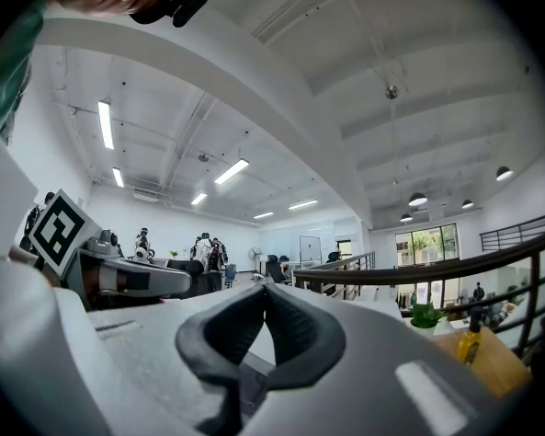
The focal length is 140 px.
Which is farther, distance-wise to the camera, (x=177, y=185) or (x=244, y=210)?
(x=244, y=210)

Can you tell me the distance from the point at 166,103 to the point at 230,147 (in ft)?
5.295

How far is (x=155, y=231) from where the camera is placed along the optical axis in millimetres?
4194

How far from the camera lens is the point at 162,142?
2360mm

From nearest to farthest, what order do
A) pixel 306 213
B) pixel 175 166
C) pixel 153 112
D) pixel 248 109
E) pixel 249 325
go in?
pixel 249 325
pixel 248 109
pixel 153 112
pixel 175 166
pixel 306 213

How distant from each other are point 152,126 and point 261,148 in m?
2.432

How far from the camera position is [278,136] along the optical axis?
1175 mm

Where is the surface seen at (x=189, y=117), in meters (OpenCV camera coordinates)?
(-1.490, -1.841, 1.938)

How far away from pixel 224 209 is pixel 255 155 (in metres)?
3.175

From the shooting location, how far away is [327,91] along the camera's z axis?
1.596m

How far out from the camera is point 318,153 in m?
1.445

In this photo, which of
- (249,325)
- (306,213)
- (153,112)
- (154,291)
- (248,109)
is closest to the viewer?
(249,325)

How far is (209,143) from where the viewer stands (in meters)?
2.709

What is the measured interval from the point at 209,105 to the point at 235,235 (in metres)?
4.781

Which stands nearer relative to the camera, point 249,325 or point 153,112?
point 249,325

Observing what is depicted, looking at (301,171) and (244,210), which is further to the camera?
(244,210)

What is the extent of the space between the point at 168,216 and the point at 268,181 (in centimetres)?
409.7

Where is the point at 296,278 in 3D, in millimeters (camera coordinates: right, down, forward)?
(185, 461, 1011)

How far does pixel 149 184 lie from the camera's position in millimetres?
3773

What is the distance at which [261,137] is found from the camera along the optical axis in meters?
2.720

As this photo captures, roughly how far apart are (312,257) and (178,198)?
5.584 meters

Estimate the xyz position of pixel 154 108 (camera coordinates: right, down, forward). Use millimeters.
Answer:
(-2054, -1946, 1557)

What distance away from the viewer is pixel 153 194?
406.4cm
